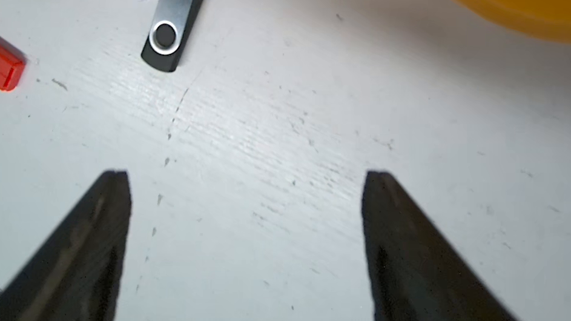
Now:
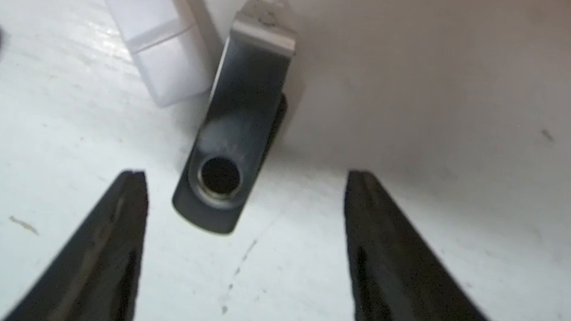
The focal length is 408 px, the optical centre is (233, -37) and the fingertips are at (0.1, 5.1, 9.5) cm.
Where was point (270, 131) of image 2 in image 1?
[191, 8]
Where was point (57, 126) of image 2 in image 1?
[84, 21]
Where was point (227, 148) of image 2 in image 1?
[169, 18]
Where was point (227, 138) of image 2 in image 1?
[168, 13]
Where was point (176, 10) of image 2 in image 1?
out of view
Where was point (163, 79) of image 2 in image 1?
out of view
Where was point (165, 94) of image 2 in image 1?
out of view
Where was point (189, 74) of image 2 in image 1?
out of view
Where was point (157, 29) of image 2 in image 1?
out of view
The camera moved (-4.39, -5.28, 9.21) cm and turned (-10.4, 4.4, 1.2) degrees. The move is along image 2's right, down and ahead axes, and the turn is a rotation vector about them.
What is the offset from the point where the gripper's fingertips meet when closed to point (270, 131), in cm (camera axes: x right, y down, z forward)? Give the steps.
Match in image 1: (191, 8)
Lens distortion: small
With the camera's turn undone = (191, 8) rotated by (10.4, -4.4, -1.2) degrees = (159, -65)
Parallax in y = -65 - 131 = -196 px
Pixels from centre = -65 - (-37) = -28 px
Depth = (focal length × move down - pixels from centre × move ahead) / parallax = (408 × (-5.28) - (-28) × 9.21) / (-196) = (-2154.24 - (-257.88)) / (-196) = -1896.36 / (-196) = 9.7 cm
Right of the camera ≈ 0.9 cm
Down from the camera ≈ 3.7 cm
From the fingertips = (right, down, depth) - fingertips = (0.9, 3.7, 9.7) - (0.1, 5.1, 9.5) = (0.8, -1.4, 0.2) cm
Is that point where the fingertips would close? maybe
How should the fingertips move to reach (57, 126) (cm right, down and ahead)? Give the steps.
Match in image 1: (84, 21)
Lens distortion: small
With the camera's turn undone = (84, 21) rotated by (10.4, -4.4, -1.2) degrees = (50, -49)
Parallax in y = -49 - 126 = -175 px
Pixels from centre = -49 - (-37) = -12 px
Depth = (focal length × move down - pixels from centre × move ahead) / parallax = (408 × (-5.28) - (-12) × 9.21) / (-175) = (-2154.24 - (-110.52)) / (-175) = -2043.72 / (-175) = 11.7 cm
Right of the camera ≈ -5.0 cm
Down from the camera ≈ 4.4 cm
From the fingertips = (right, down, depth) - fingertips = (-5.0, 4.4, 11.7) - (0.1, 5.1, 9.5) = (-5.1, -0.7, 2.2) cm
Is that point where the fingertips would close? no
